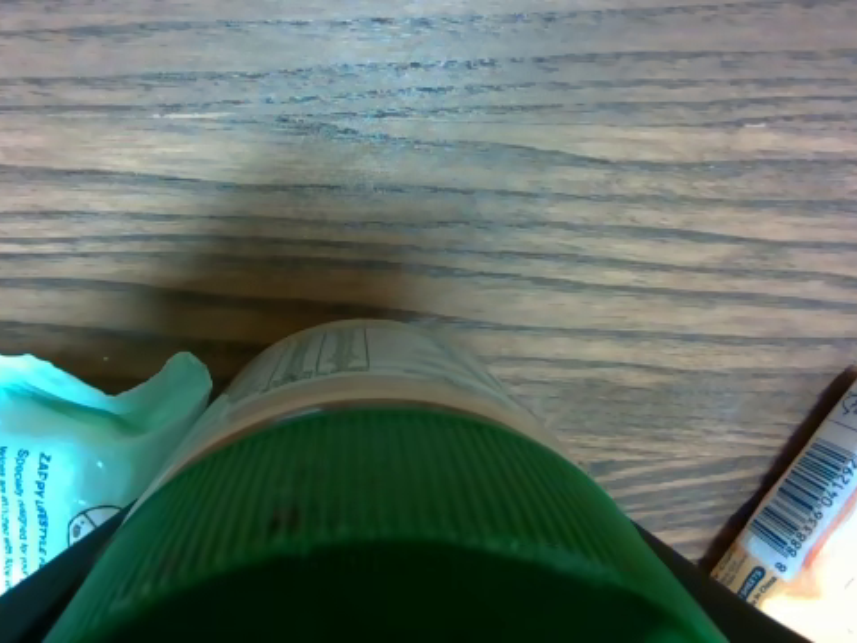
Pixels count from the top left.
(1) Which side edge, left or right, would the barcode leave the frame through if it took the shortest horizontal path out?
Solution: Right.
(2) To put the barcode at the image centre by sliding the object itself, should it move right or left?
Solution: Left.
